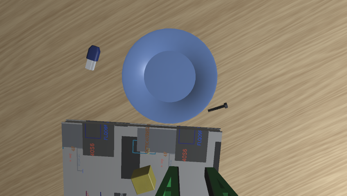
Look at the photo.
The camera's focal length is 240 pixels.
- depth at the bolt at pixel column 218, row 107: 37.8 centimeters
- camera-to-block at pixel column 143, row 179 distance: 36.1 centimeters
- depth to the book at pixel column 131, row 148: 38.3 centimeters
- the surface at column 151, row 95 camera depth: 37.8 centimeters
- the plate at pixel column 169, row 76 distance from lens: 37.2 centimeters
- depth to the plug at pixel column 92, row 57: 36.0 centimeters
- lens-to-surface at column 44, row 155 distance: 40.5 centimeters
